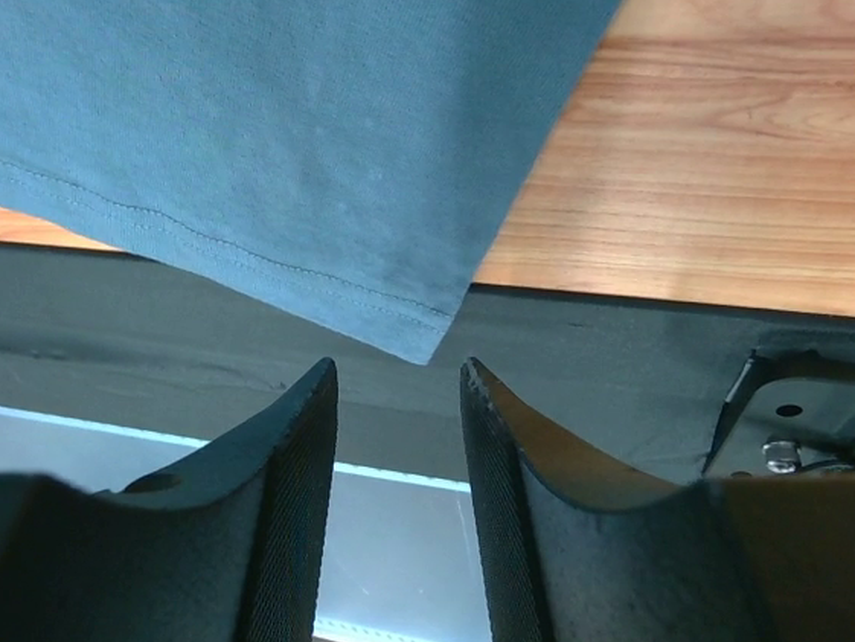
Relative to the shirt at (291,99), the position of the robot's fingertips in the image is lower.
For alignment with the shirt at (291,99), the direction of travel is left.
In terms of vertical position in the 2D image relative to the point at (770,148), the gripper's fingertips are further down.
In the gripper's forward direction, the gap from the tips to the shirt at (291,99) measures 3.4 cm.
